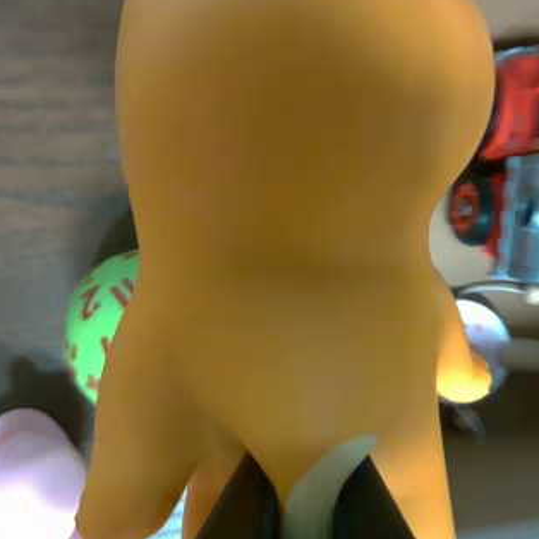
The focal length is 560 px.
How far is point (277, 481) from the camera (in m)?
0.071
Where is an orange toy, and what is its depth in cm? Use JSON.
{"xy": [306, 258], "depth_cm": 7.6}
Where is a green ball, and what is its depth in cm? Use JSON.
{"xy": [105, 290], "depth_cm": 19.4}
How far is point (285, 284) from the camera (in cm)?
7.5
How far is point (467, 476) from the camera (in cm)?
23.1
